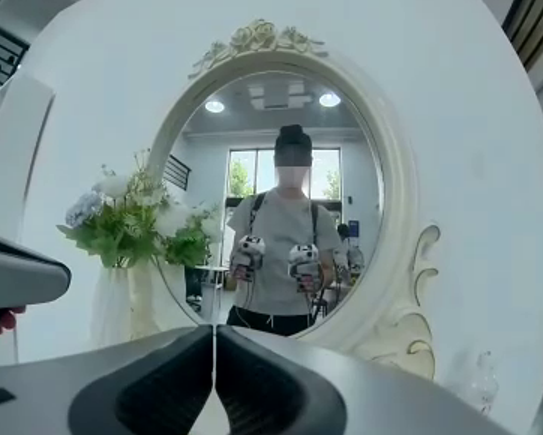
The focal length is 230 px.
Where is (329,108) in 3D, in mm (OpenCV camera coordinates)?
(117, -207, 418)

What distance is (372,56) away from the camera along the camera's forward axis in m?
0.383

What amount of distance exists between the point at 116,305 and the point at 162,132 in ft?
1.218

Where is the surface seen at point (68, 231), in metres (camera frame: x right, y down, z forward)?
(-0.329, 0.025, 0.277)

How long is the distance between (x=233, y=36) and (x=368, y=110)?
325mm

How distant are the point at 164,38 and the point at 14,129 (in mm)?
912

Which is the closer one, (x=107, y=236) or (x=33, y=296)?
(x=33, y=296)

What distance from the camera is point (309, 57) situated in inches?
15.68

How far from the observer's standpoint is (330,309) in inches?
14.38

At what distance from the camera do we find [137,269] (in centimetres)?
37.4

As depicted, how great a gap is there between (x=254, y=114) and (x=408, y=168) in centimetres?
30.7

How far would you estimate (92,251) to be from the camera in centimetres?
30.9

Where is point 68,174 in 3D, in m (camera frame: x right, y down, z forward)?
(-0.720, -0.159, 0.600)

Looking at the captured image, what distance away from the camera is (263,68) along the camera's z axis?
449mm

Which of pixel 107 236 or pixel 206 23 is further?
pixel 206 23

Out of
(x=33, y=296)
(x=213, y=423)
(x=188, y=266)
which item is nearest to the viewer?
(x=33, y=296)

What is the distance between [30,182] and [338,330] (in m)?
1.320

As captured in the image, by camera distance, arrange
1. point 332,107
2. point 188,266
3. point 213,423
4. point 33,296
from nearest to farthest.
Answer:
1. point 33,296
2. point 213,423
3. point 332,107
4. point 188,266

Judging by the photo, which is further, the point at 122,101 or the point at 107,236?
the point at 122,101

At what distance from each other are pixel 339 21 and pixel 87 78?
0.908 meters

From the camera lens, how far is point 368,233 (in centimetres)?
37.1

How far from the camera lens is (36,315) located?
569 millimetres

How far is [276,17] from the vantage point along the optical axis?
1.407 feet
